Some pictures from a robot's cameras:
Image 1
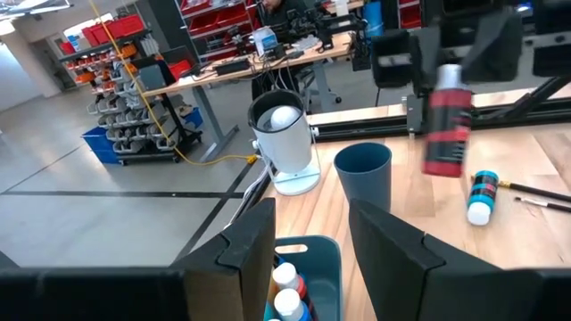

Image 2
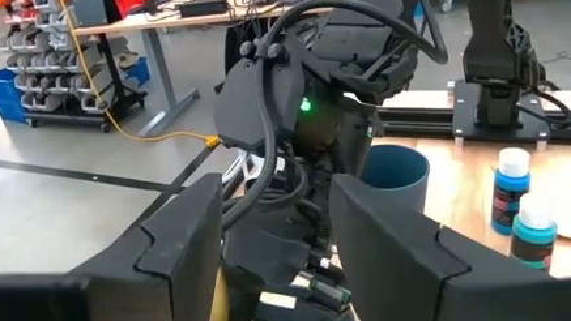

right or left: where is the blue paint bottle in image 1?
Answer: Right
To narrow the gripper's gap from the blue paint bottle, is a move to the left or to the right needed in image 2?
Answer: Right
